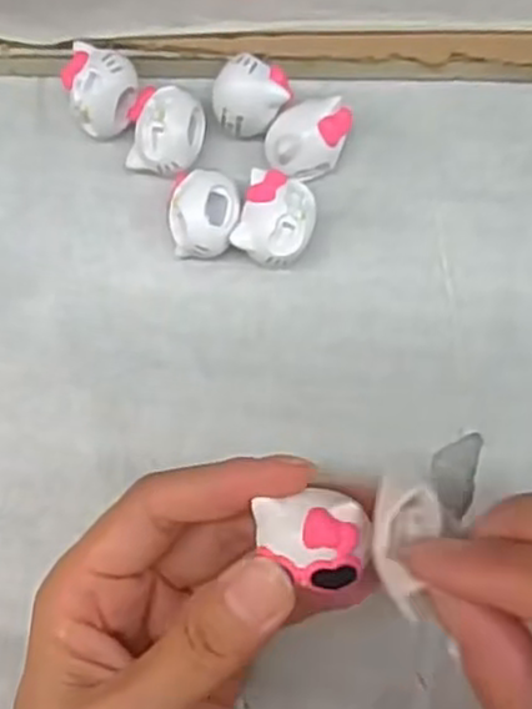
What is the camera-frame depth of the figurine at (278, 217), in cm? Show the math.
Edge pixels: (292, 177), (262, 265)
Physical size across the view ≈ 2.7 cm
Apparent size = sqrt((292 - 262)^2 + (265 - 177)^2) = 93 px
Focal length ≈ 870 px
Depth = focal length * physical size / apparent size = 870 * 2.7 / 93 = 25.3 cm
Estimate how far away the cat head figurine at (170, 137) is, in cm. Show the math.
Edge pixels: (167, 85), (168, 178)
Physical size across the view ≈ 2.8 cm
Apparent size = sqrt((168 - 167)^2 + (178 - 85)^2) = 93 px
Depth = focal length * physical size / apparent size = 870 * 2.8 / 93 = 26.2 cm
